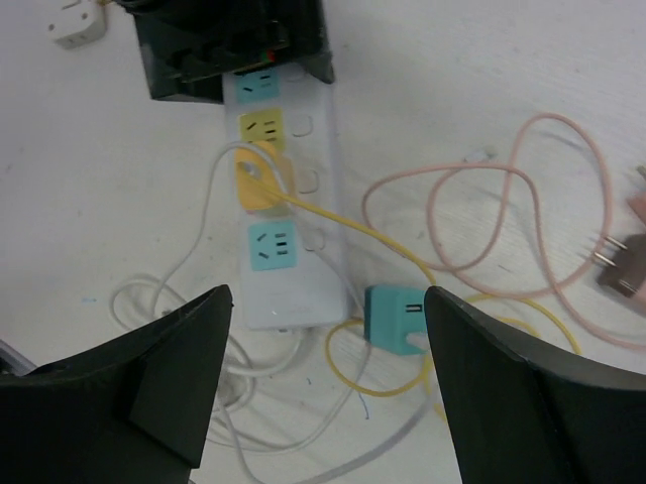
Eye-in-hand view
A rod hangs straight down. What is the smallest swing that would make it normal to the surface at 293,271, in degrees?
1°.
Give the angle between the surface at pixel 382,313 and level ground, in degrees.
42°.
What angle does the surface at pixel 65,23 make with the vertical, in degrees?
90°.
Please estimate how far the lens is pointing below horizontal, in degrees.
76°.
